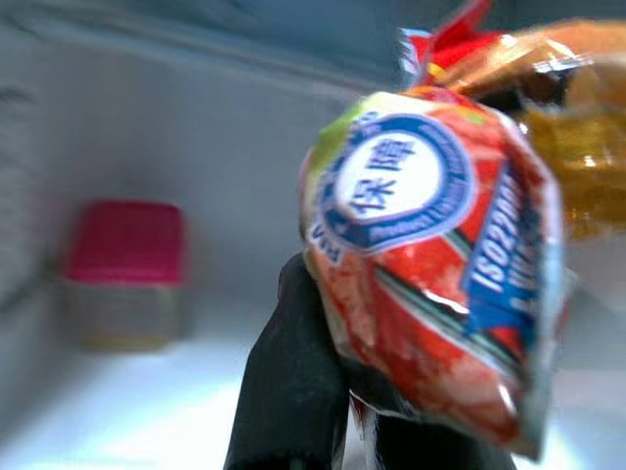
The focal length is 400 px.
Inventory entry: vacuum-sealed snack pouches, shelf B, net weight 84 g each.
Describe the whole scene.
A black gripper holds a shiny, mostly red food packet with a round blue and white emblem close to the camera. Behind it on the right is another shiny packet in orange and amber tones, and on the left a blurry container with a pinkish-red lid sits on a pale surface.
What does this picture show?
It shows a close view of a colourful printed packet held by a black gripper, with a lidded container and another packet in the pale background.
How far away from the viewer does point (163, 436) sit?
Roughly 21.9 centimetres
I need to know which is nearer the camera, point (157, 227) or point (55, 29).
Point (55, 29)
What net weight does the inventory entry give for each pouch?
Each pouch is listed with a net weight of 84 g.
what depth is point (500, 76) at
Roughly 6.6 centimetres
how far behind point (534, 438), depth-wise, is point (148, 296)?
Roughly 16.9 centimetres
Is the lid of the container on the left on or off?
On
